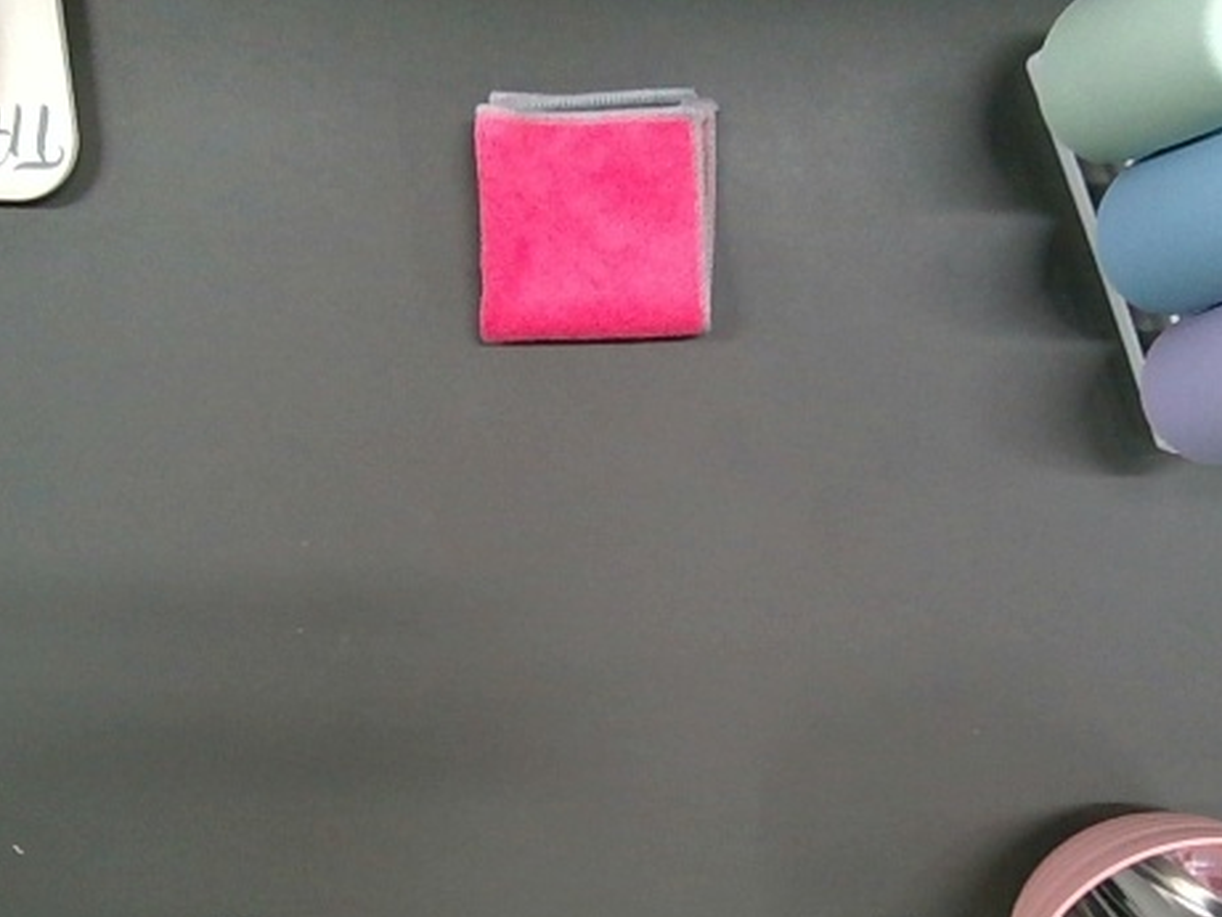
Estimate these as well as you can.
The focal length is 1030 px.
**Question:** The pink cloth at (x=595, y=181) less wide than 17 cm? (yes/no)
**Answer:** Yes.

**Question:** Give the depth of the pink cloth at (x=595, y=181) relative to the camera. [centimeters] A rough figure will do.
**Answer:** About 51 cm.

